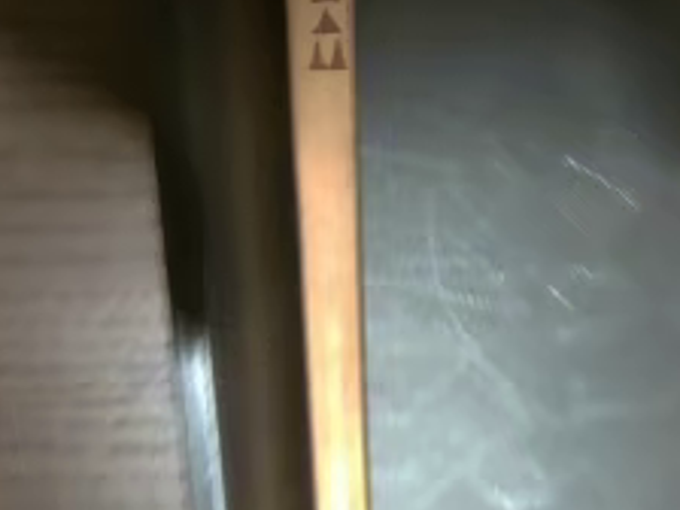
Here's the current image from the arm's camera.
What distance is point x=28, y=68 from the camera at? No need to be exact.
Maybe 12 centimeters.
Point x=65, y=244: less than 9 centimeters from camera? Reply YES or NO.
NO
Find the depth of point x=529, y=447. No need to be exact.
Roughly 14 centimeters from the viewpoint.
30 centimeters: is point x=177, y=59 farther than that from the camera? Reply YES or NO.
NO
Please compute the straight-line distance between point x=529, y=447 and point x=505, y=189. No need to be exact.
Just about 4 centimeters.
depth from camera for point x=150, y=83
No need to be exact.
The depth is 12 centimeters.
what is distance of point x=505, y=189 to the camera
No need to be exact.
12 centimeters, roughly.
